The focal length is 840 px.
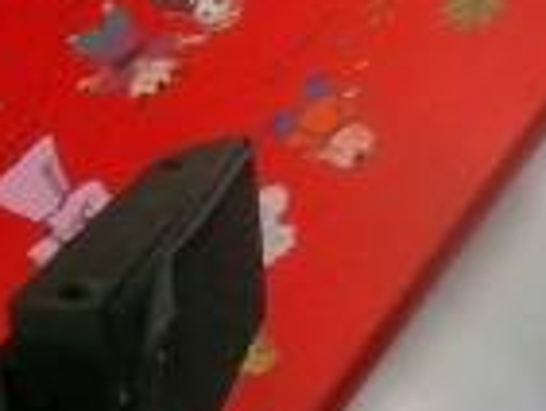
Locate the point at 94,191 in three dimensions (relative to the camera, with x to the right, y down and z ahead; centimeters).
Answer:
(-3.2, -0.3, 17.2)

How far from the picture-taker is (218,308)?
0.286 feet

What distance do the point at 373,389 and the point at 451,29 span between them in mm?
67

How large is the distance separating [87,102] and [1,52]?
0.029 m

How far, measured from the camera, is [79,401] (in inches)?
2.81

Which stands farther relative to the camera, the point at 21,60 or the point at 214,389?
the point at 21,60

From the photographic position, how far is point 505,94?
0.144 m

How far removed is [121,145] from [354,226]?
5.3 centimetres

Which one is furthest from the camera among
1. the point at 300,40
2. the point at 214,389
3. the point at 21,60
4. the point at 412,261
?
the point at 21,60

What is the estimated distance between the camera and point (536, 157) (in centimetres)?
14.9

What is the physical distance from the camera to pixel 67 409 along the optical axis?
72mm

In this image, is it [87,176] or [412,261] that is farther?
[87,176]

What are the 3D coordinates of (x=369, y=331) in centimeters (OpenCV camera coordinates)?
(1.6, 2.0, 13.8)

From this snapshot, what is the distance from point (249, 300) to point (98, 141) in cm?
9.1

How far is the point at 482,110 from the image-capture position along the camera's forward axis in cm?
14.5

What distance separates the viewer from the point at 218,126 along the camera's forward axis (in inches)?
6.57

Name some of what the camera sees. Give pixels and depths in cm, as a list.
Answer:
- red book (40, 13): 19.9 cm

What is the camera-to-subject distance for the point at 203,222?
0.271 ft
